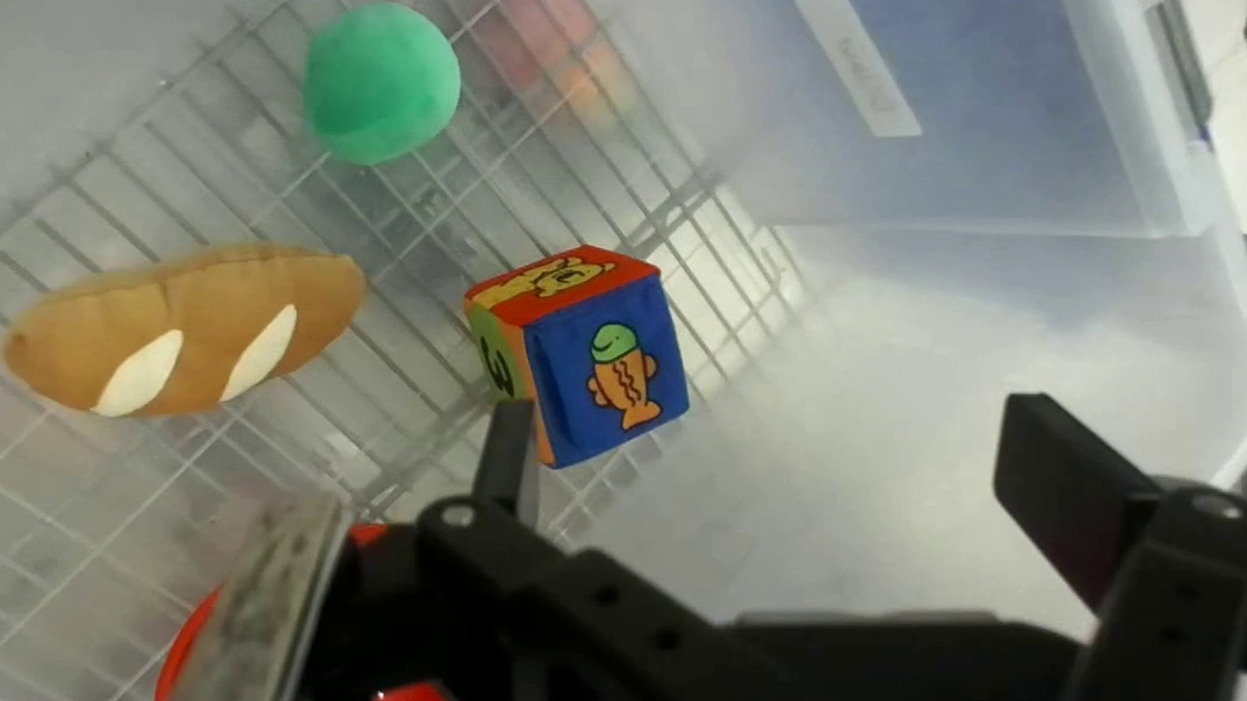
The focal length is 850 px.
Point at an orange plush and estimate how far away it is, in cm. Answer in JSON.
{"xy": [146, 341], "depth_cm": 32.5}
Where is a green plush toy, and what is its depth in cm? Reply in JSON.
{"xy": [383, 63], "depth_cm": 33.1}
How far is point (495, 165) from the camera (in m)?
0.426
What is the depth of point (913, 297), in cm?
47.3
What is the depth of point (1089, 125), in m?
0.281
